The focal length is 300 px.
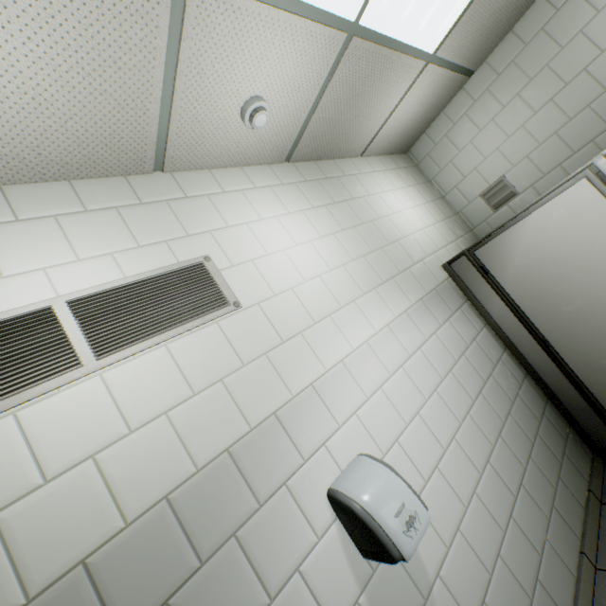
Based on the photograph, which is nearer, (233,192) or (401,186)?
(233,192)

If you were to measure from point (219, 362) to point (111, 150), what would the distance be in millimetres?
1129

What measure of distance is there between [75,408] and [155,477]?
14.5 inches

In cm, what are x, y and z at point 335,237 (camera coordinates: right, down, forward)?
(24, -48, 219)

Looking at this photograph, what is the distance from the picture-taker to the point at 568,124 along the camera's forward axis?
2.62 m

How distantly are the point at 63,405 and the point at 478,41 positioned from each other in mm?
3672

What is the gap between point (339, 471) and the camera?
4.52ft

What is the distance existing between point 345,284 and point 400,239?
92 centimetres

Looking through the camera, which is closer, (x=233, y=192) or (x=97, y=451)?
(x=97, y=451)

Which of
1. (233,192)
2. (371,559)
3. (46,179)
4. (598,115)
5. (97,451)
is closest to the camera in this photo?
(97,451)

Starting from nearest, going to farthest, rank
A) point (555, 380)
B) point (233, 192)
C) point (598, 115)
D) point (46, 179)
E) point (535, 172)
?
point (46, 179) → point (233, 192) → point (555, 380) → point (598, 115) → point (535, 172)

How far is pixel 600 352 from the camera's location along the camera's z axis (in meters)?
2.03

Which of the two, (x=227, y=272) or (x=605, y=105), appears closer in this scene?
(x=227, y=272)

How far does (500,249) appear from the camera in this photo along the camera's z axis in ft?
7.30

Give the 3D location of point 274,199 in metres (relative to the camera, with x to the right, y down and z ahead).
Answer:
(-0.20, -0.71, 2.08)

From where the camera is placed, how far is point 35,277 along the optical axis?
1.18 meters

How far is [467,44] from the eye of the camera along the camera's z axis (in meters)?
2.43

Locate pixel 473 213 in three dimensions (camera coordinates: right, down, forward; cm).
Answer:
(189, -99, 336)

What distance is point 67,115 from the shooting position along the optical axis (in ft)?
3.97

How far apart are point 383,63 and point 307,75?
67cm

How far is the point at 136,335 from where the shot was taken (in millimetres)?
1240

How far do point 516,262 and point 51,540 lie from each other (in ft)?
9.16

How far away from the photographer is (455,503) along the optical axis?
1.58 meters
